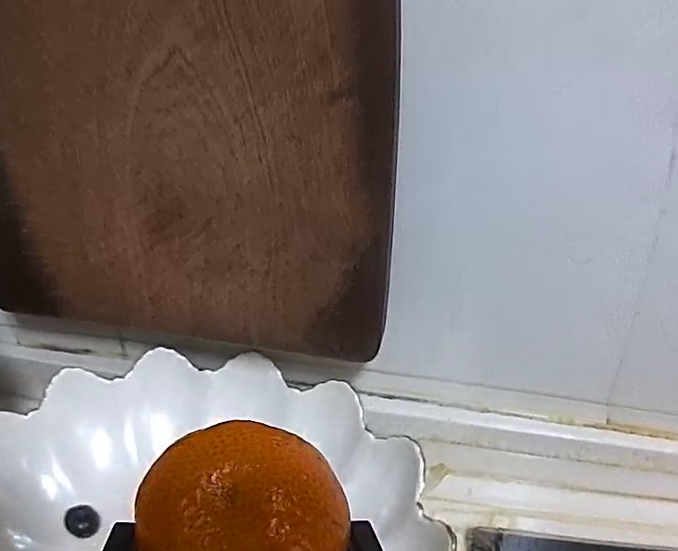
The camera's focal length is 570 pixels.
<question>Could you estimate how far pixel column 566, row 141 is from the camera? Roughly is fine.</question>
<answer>27 centimetres</answer>
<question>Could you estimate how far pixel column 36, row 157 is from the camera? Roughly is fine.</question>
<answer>29 centimetres</answer>
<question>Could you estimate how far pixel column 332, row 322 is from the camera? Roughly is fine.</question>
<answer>30 centimetres</answer>
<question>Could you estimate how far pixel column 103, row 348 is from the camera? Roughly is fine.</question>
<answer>39 centimetres</answer>
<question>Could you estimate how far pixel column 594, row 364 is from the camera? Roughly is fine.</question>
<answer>32 centimetres</answer>
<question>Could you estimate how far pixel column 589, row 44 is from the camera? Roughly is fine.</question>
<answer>24 centimetres</answer>
